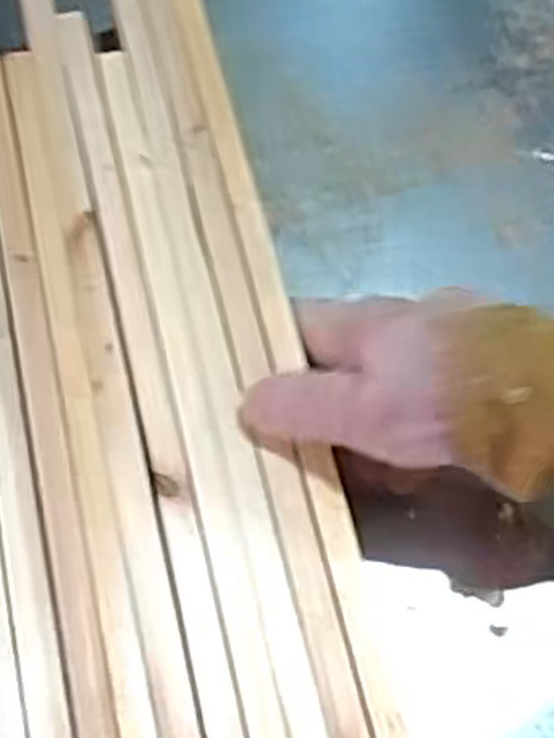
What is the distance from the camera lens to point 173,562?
40.3cm

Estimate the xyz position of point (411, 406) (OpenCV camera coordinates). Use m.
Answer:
(0.050, 0.014, 0.383)

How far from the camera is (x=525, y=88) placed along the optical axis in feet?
1.88

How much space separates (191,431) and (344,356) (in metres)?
0.07

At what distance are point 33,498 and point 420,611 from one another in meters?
0.17

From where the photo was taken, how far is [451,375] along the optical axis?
378mm

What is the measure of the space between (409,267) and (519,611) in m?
0.18

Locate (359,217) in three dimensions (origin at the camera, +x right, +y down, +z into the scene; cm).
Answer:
(4.2, -7.7, 53.4)

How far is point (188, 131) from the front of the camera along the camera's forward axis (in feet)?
1.66

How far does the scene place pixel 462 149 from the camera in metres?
0.56

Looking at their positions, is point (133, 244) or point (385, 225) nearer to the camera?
point (133, 244)

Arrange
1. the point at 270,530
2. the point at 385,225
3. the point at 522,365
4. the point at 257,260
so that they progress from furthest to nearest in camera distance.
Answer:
1. the point at 385,225
2. the point at 257,260
3. the point at 270,530
4. the point at 522,365

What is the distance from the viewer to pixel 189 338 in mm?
446

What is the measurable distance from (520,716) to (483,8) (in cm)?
39.1

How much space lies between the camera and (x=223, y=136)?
50.5 cm

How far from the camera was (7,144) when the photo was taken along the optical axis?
0.50 meters

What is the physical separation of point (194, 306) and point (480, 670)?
19.8cm

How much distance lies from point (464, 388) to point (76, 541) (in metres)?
0.16

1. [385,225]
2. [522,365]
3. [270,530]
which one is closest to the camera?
[522,365]

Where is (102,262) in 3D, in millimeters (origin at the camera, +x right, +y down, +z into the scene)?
(-79, -48, 467)

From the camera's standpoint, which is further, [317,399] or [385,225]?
[385,225]

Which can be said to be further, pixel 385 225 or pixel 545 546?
pixel 385 225

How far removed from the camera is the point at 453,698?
415 millimetres
